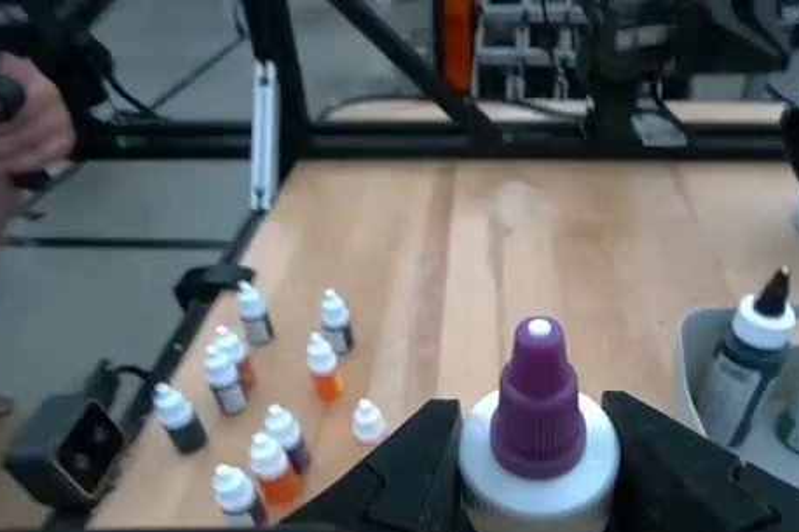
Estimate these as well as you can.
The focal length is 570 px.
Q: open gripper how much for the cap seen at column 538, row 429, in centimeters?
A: 1.1 cm.
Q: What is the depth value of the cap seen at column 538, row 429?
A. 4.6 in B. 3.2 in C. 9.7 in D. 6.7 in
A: B
